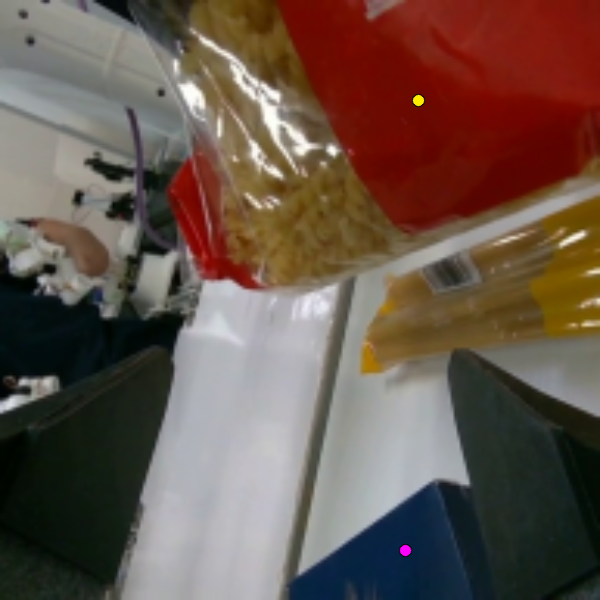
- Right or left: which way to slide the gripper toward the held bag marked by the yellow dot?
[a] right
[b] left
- a
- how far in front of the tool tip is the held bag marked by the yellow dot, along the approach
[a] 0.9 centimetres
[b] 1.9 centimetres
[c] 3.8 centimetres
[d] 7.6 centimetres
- c
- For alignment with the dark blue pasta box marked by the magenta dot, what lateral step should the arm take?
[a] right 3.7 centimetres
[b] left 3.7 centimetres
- a
